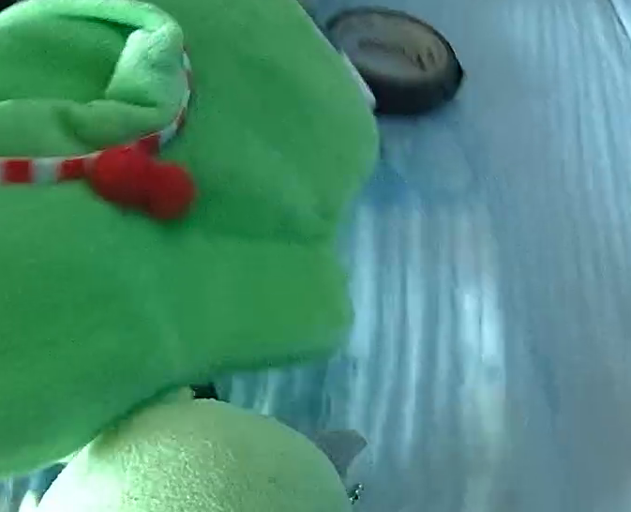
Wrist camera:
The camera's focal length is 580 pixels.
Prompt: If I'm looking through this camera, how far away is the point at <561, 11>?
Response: The camera is 0.302 m from the point at <561, 11>.

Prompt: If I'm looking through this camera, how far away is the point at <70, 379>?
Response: The camera is 0.090 m from the point at <70, 379>.

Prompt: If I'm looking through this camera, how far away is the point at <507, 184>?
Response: The camera is 0.217 m from the point at <507, 184>.

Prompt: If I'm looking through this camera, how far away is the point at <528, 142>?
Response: The camera is 0.232 m from the point at <528, 142>.

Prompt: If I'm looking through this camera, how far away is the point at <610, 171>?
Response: The camera is 0.232 m from the point at <610, 171>.

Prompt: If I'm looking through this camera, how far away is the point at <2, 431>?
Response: The camera is 0.082 m from the point at <2, 431>.

